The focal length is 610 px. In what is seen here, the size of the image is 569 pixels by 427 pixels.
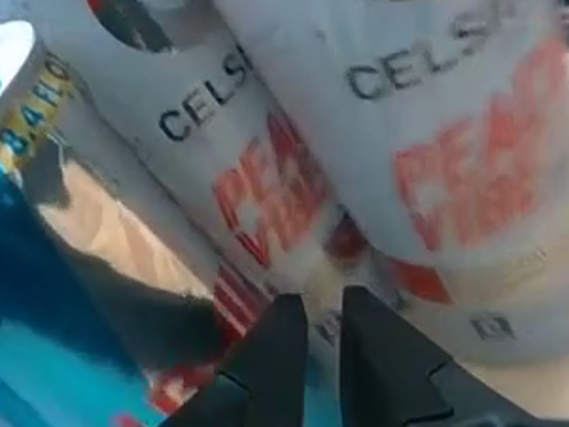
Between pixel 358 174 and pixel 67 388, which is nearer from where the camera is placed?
pixel 67 388

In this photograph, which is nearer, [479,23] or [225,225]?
[479,23]

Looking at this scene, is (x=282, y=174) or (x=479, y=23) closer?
(x=479, y=23)

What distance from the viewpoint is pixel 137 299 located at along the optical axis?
93mm

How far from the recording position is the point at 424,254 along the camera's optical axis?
0.135 metres

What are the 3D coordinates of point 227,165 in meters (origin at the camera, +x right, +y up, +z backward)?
(-0.012, 0.010, -0.130)

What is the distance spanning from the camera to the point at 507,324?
0.150m

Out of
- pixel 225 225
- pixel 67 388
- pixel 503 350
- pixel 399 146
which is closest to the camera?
pixel 67 388

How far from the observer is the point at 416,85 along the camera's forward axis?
0.103m

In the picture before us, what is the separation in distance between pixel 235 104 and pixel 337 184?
2.7 centimetres

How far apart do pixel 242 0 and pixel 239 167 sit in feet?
0.141

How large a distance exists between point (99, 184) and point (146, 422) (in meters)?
0.040

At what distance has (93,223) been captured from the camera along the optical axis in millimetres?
88

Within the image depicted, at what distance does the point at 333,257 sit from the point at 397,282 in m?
0.017

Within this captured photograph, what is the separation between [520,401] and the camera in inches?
6.20

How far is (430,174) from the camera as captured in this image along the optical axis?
0.117 meters

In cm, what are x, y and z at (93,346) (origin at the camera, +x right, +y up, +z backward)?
(-2.9, -2.0, -9.0)

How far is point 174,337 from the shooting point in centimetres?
9.9

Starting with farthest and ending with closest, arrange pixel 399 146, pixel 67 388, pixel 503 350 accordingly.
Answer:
pixel 503 350, pixel 399 146, pixel 67 388

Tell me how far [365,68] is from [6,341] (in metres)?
0.068

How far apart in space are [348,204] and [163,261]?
49 millimetres

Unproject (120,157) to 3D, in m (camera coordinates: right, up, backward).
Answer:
(-0.027, 0.009, -0.099)

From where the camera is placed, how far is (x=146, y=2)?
4.32 inches
